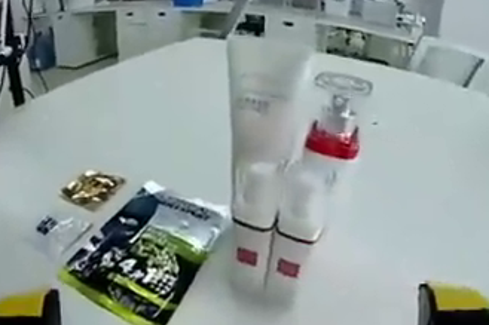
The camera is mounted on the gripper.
Q: Locate the gold packet in 3D relative to the camera. Output x, y, z in mm, where the axes are x right, y down, z forward.
A: (-180, 45, 353)
Q: Camera-frame coordinates of the small white bottle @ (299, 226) (x right, y down, z forward), in mm?
A: (37, 45, 185)
